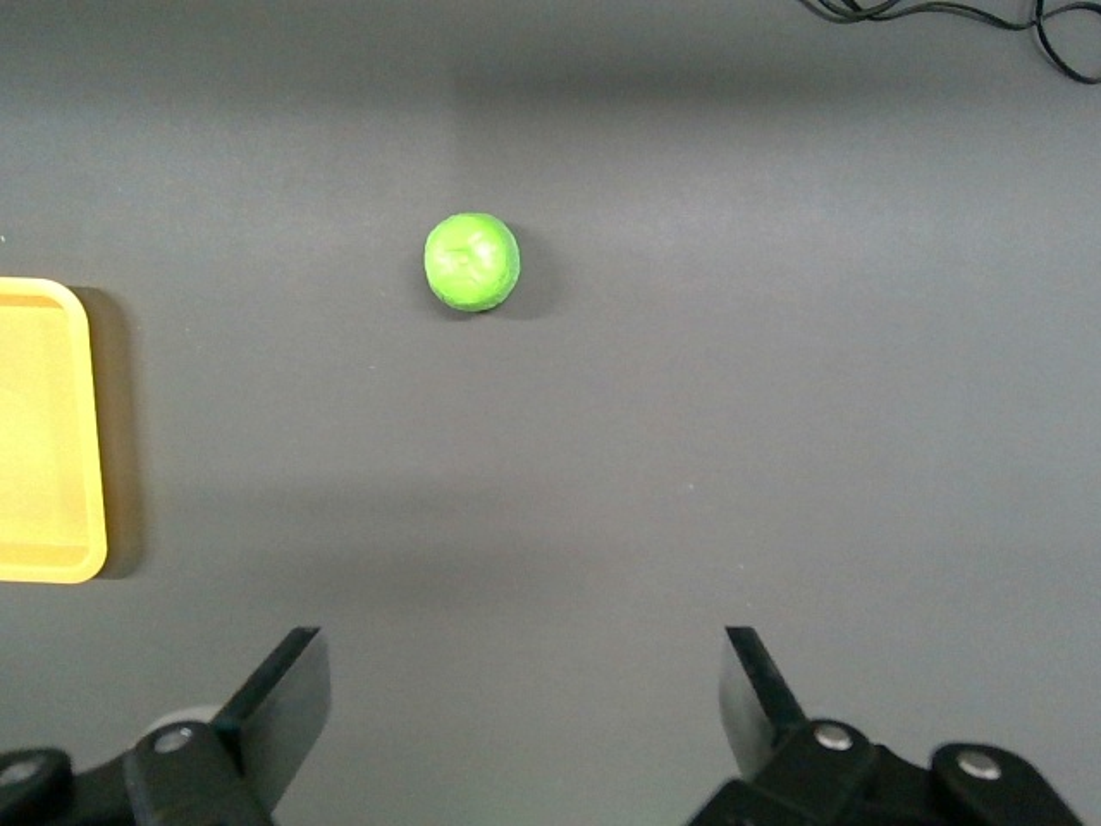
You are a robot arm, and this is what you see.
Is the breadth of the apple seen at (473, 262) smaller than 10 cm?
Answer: yep
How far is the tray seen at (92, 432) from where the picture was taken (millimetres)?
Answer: ~567 mm
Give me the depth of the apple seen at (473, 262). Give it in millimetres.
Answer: ~480 mm
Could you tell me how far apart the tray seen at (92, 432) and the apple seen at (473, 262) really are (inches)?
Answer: ~15 in
